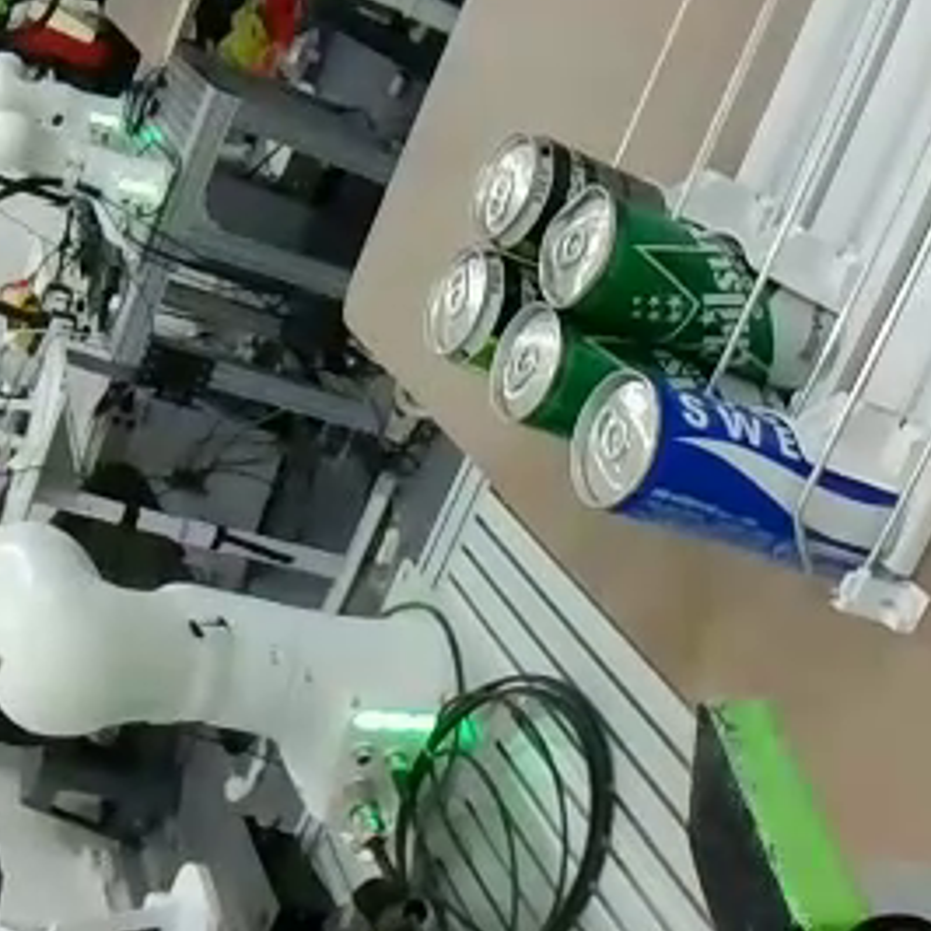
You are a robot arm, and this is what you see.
What width must the gripper clear to close on the blue can located at <677, 460> (centimetres)? Digits only.
5
How far into the scene is the blue can located at <677, 460>, counting from the camera (centimetres)? Digits only.
44
